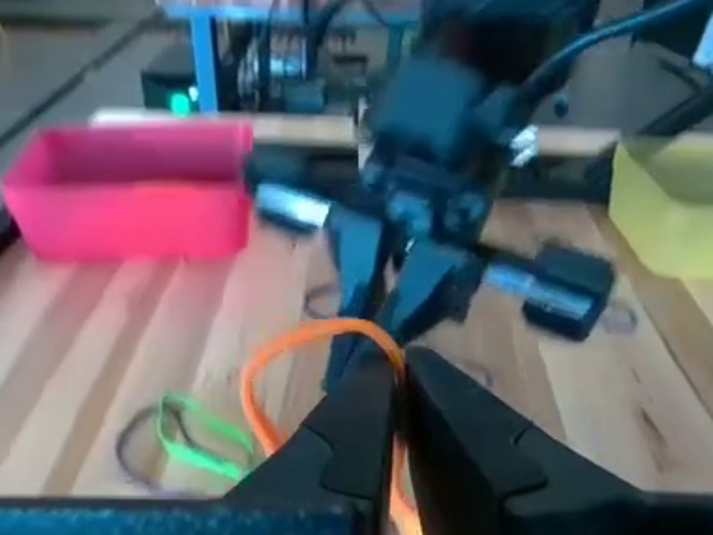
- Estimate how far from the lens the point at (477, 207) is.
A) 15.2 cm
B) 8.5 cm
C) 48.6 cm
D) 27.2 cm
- D
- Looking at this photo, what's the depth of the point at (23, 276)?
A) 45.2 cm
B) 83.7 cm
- A
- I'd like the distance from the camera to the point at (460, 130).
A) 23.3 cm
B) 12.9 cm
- A
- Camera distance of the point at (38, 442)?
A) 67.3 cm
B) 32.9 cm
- B
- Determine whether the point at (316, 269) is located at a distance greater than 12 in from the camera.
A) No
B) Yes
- B
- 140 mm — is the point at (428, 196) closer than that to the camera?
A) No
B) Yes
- A
